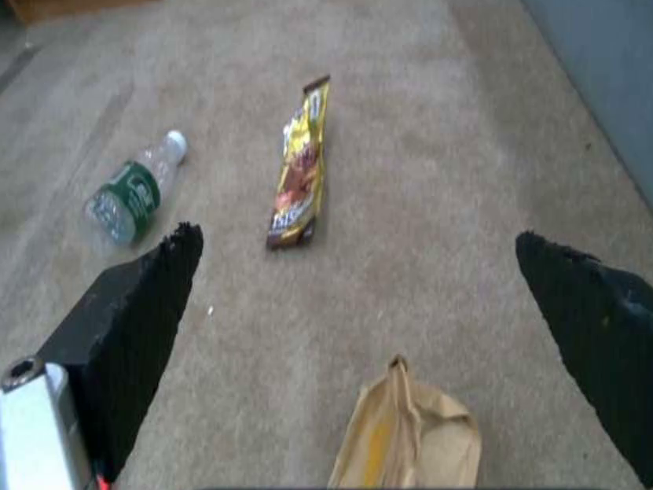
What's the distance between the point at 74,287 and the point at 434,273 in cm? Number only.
43.5
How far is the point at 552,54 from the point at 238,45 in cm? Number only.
57.2
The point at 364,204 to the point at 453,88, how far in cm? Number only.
23.3
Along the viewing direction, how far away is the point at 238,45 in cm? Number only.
77.9
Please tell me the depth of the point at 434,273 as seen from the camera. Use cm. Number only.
41.0
